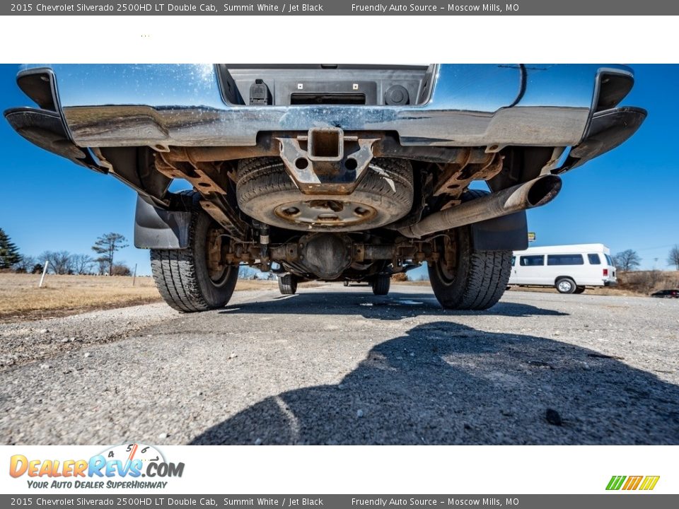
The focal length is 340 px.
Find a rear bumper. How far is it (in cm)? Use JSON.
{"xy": [414, 124], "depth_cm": 107.7}
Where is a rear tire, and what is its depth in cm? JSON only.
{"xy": [192, 271], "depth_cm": 192.0}
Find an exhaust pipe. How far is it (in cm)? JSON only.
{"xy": [489, 207], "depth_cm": 138.2}
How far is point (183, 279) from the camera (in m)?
1.925
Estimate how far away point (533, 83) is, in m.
1.035
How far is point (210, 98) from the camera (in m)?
1.053
